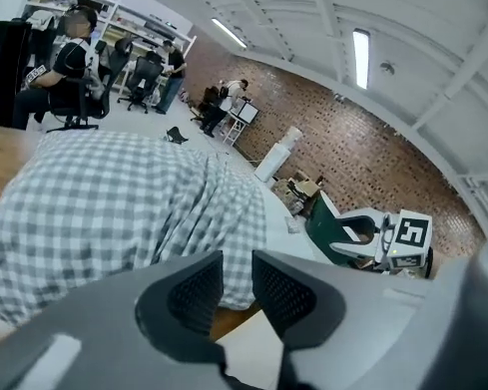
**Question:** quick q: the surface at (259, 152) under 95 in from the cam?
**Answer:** No

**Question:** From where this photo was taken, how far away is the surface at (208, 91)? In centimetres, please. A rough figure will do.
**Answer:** 313 cm

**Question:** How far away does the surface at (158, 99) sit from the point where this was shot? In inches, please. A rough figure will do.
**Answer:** 100 in

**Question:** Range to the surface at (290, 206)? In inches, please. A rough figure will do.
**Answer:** 110 in

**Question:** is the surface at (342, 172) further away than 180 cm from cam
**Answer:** Yes

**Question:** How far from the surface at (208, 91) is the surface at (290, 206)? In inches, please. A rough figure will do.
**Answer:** 128 in

